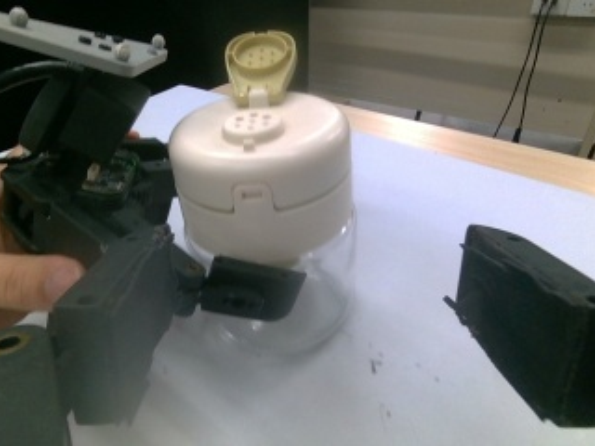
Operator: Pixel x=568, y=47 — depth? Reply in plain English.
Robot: Maybe 46.1 inches.
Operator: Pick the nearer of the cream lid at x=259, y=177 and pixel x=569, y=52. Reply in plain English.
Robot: Closer: the cream lid at x=259, y=177
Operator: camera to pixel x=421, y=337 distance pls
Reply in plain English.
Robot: Looks like 8.5 inches.
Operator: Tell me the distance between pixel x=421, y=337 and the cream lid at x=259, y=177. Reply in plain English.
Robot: Just about 5.1 inches.
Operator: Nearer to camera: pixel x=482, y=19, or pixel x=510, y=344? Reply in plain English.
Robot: pixel x=510, y=344
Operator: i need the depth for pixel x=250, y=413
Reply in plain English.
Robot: 7.4 inches or so.
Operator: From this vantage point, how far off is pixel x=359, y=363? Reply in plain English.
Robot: It's 8.1 inches away.
